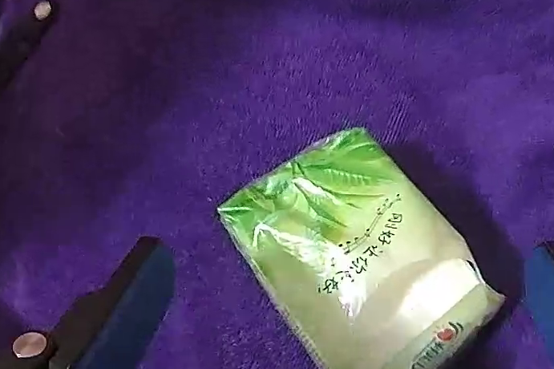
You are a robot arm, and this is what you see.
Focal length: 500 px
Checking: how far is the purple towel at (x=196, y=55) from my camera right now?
21.3 centimeters
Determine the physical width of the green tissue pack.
5.2 centimeters
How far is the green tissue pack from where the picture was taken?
12.9 centimeters
